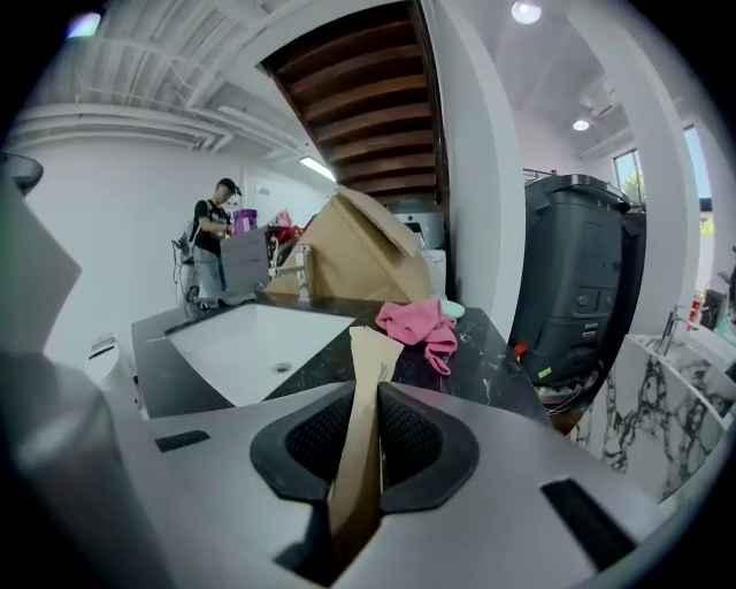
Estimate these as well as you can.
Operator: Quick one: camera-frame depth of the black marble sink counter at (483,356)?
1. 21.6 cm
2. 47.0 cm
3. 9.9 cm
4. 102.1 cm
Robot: 1.
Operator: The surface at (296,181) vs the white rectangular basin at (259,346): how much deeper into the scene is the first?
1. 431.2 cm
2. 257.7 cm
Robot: 2.
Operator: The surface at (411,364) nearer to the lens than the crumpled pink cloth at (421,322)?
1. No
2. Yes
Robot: 2.
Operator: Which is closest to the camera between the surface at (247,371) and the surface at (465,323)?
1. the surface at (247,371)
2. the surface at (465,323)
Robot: 1.
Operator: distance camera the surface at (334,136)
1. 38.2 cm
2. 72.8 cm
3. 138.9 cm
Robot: 3.
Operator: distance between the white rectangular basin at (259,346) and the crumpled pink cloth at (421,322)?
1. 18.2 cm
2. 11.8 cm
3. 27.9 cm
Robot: 3.
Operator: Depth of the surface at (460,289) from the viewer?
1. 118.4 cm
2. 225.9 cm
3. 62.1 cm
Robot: 1.
